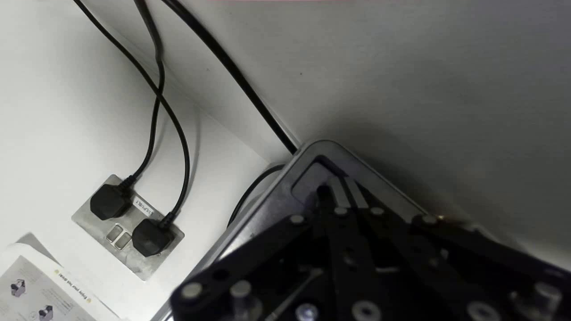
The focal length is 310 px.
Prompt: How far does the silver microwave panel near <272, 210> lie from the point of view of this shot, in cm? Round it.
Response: Its depth is about 16 cm.

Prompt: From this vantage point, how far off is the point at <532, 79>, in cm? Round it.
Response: Estimated at 8 cm.

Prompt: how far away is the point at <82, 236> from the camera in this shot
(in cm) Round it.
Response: 45 cm from the camera.

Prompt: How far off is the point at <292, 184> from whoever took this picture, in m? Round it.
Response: Roughly 0.17 m from the viewpoint.

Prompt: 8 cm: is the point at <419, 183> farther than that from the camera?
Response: Yes.

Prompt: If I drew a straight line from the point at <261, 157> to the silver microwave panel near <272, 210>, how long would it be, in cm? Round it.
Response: Approximately 33 cm.

